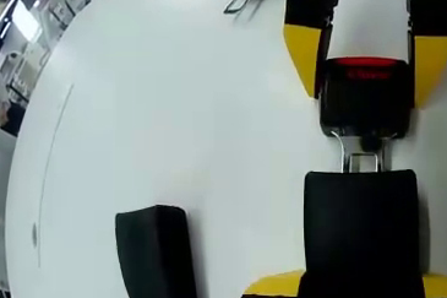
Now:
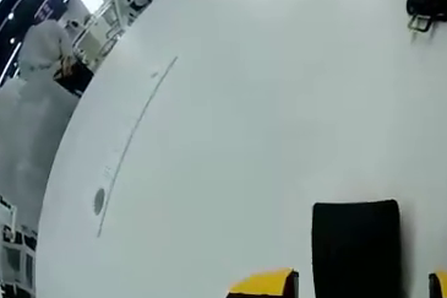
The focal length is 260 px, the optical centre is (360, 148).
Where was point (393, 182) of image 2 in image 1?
[192, 170]
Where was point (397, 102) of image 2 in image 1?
[206, 84]
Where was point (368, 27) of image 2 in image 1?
[203, 12]
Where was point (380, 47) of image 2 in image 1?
[206, 30]
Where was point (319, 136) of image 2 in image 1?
[144, 134]
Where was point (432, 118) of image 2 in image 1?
[234, 94]
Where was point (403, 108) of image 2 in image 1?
[209, 90]
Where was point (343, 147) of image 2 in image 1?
[158, 142]
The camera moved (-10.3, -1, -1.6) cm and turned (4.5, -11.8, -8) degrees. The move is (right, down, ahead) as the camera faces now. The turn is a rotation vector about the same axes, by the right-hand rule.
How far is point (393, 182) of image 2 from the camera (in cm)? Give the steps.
Match in image 1: (192, 170)
Lens distortion: too large to triangulate
Depth by eye ≈ 17.9 cm
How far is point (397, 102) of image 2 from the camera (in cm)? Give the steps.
Match in image 1: (206, 84)
Lens distortion: too large to triangulate
Depth by eye ≈ 20.8 cm
